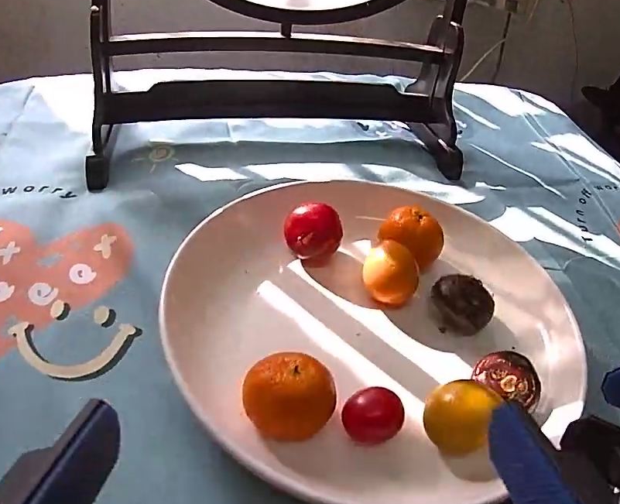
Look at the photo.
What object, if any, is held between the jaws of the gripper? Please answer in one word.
Nothing

Tell me the distance from the viewpoint to the white plate seen at (225,336). (in millimeters)
roughly 268 mm

what depth is point (274,482) at
(in millimeters)
roughly 177 mm

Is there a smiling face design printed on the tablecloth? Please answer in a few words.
Yes, on the left side.

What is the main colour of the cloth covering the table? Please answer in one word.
Blue

